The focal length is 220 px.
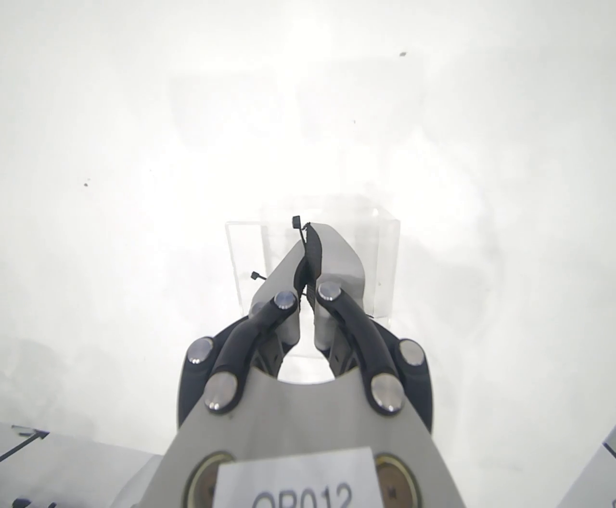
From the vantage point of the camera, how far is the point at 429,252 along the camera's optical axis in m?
0.15

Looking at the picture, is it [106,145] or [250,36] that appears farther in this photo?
[106,145]

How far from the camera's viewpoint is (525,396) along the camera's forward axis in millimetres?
174

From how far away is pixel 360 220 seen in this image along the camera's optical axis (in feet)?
0.48

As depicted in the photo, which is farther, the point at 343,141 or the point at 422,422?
the point at 343,141

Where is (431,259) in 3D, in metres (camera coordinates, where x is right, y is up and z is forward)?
(0.077, -0.015, 0.149)

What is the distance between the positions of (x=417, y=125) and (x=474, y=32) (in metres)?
0.05

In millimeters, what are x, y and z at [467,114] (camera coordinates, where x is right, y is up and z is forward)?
(81, 69, 119)

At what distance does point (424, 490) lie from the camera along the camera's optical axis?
44 mm

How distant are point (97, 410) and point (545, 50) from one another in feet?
1.79

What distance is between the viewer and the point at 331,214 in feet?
0.49

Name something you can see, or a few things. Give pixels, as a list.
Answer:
- small clear box (385, 250)

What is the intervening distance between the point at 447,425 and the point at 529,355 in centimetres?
9.8

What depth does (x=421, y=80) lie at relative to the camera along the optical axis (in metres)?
0.12

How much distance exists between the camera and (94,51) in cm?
12.9

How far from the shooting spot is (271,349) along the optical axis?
3.17 inches

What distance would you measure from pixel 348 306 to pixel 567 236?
0.502ft

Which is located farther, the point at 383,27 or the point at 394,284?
the point at 394,284
